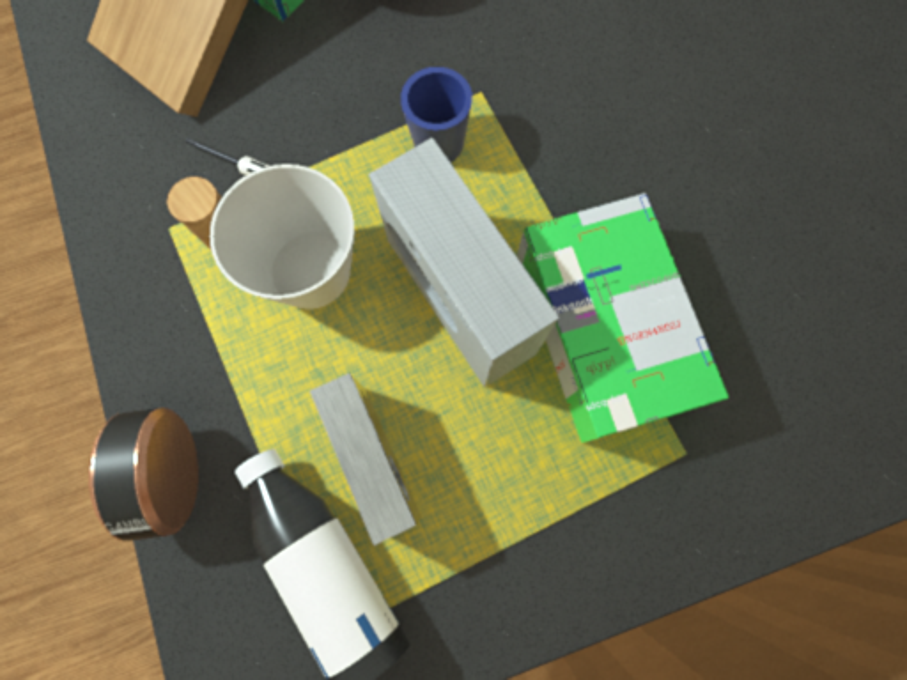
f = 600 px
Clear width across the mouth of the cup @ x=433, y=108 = 4.3 cm
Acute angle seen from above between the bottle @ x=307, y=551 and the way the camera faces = 32 degrees
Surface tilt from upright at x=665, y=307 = 90 degrees
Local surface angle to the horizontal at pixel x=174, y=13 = 31 degrees
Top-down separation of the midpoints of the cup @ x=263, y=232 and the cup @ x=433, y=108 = 15.3 cm
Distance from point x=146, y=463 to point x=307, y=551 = 11.4 cm
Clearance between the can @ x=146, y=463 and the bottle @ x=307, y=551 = 3.7 cm
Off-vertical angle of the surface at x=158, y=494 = 1 degree
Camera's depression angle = 77 degrees
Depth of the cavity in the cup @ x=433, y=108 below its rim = 5.5 cm
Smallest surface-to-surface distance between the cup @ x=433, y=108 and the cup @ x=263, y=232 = 8.1 cm
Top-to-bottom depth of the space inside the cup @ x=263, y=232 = 7.9 cm
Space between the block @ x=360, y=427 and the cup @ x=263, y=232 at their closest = 5.9 cm
